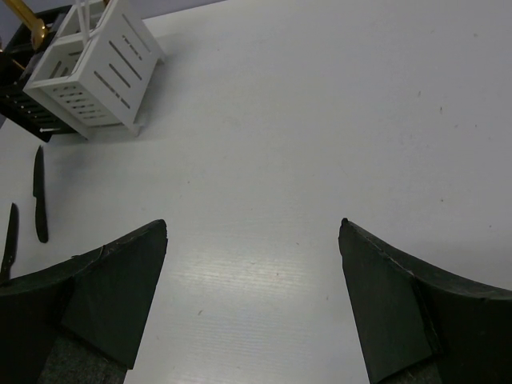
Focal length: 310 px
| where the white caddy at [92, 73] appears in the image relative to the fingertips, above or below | above |
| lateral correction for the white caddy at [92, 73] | left |
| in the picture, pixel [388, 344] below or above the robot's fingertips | below |
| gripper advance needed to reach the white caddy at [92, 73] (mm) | 321 |
